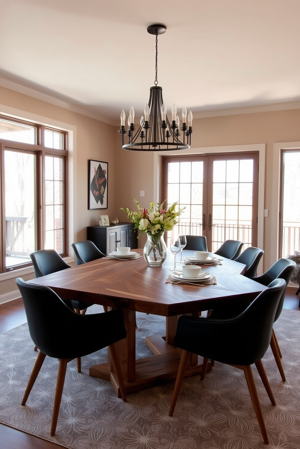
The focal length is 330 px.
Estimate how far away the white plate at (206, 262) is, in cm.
296.7
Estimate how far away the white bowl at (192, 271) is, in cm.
231.2
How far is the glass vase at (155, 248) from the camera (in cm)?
276.8
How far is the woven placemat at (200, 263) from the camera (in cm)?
293.0
